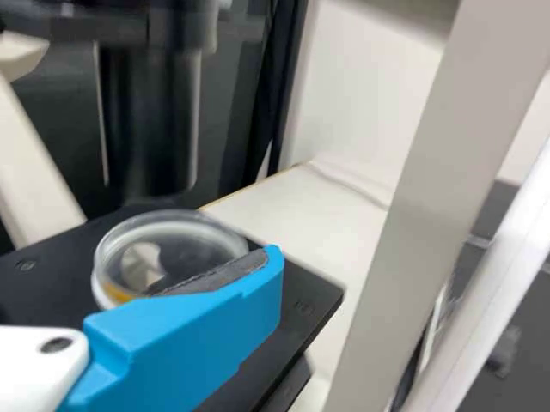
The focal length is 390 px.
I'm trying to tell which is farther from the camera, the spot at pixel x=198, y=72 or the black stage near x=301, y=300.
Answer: black stage near x=301, y=300
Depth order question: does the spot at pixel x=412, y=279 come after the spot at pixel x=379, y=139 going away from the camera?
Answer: no
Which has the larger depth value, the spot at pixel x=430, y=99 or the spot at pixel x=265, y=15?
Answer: spot at pixel x=265, y=15
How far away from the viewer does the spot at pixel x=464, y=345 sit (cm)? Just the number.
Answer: 17.3
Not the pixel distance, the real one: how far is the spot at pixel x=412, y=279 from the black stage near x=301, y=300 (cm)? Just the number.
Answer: 14.5
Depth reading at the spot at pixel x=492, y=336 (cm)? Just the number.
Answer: 16.7
